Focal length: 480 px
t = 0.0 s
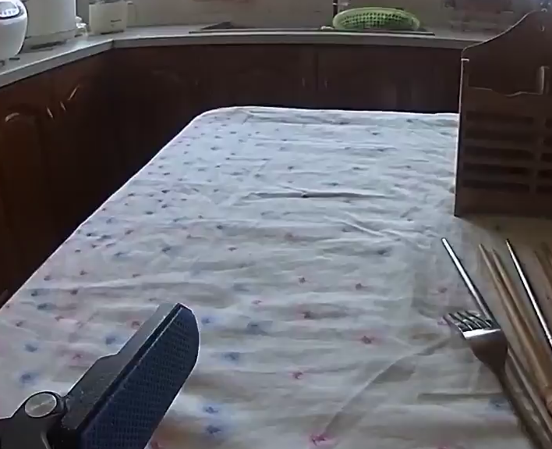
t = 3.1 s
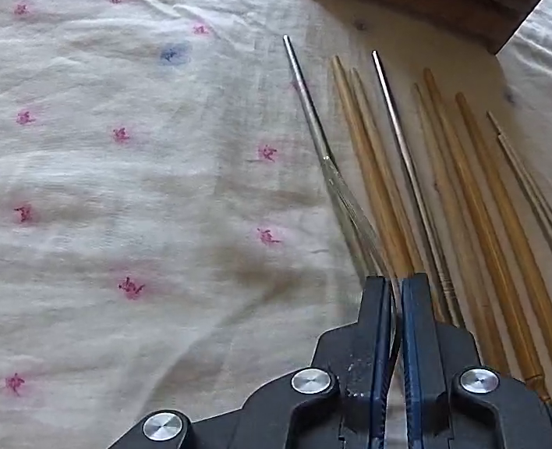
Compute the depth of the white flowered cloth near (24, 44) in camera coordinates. ~0.173 m
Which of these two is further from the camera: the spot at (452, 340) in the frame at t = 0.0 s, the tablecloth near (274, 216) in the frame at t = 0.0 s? the tablecloth near (274, 216) in the frame at t = 0.0 s
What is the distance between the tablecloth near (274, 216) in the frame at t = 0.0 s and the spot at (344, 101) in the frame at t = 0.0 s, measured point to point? ~1.113 m
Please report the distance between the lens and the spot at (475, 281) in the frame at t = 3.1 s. ~0.176 m
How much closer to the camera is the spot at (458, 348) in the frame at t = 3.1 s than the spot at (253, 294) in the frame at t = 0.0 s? 0.231 m
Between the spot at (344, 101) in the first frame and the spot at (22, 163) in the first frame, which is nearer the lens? the spot at (22, 163) in the first frame
